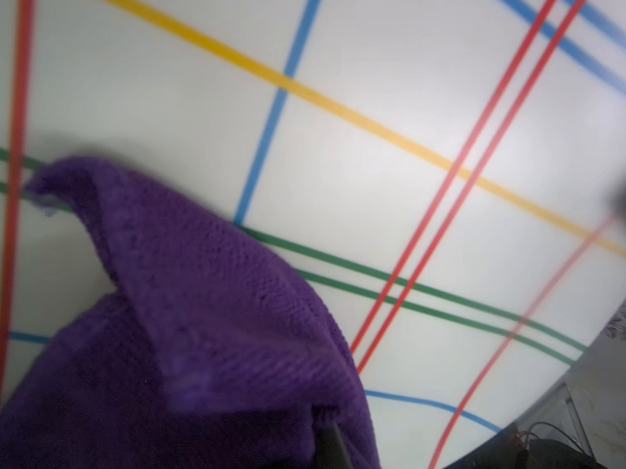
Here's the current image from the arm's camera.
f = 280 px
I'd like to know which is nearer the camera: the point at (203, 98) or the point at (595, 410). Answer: the point at (203, 98)
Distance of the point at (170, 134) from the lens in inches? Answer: approximately 3.0 in
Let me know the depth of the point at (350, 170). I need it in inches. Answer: approximately 3.6 in
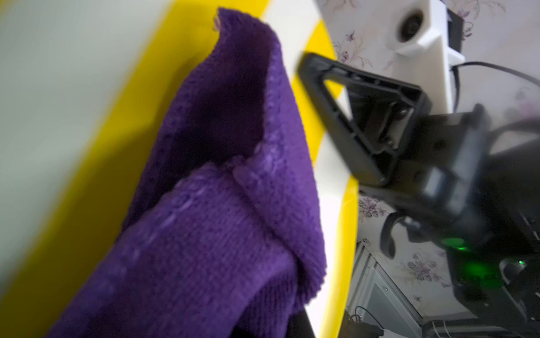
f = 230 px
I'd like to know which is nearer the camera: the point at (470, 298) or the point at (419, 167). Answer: the point at (419, 167)
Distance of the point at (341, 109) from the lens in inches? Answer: approximately 5.2 in
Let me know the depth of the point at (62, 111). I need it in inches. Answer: approximately 2.3 in
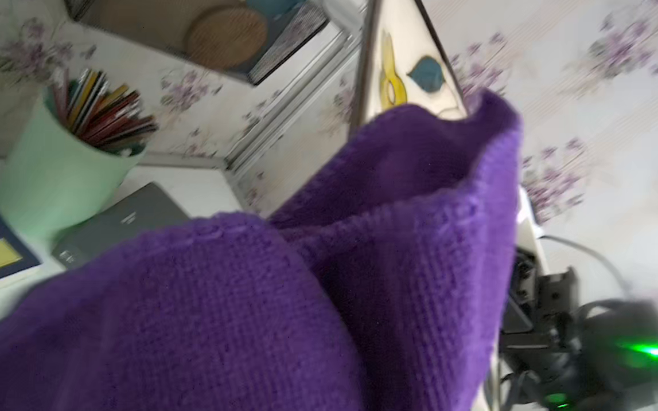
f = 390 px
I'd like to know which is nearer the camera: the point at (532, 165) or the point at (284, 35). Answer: the point at (284, 35)
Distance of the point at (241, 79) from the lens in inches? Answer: approximately 22.5 in
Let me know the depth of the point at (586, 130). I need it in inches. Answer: approximately 24.1 in
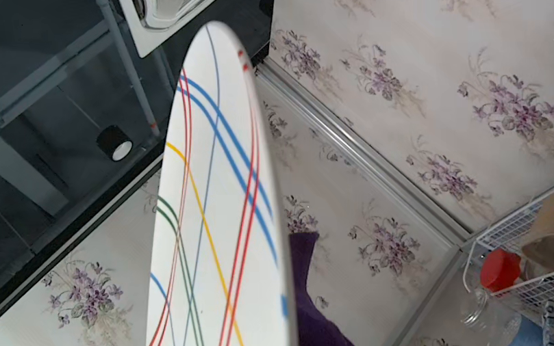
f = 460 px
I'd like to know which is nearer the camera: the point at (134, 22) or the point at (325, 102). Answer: the point at (325, 102)
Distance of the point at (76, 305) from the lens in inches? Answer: approximately 33.0 in
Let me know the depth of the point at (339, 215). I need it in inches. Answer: approximately 36.9 in
